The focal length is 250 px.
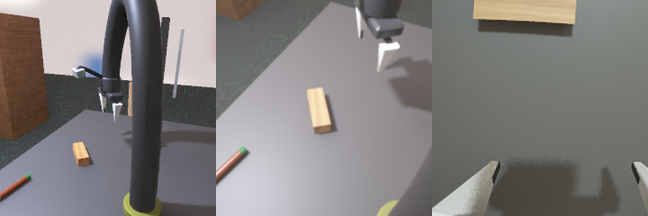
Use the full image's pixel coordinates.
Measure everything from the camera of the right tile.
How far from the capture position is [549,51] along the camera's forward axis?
0.267 metres

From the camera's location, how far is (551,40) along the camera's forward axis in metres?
0.262

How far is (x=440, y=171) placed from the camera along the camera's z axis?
34.2 cm

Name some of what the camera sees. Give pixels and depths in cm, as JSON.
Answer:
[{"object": "block", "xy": [525, 2], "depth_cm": 22.4}]

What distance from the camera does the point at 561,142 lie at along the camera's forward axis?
0.305 meters

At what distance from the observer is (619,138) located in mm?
297

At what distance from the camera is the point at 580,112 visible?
0.289 meters

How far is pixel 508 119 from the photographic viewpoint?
30.0cm
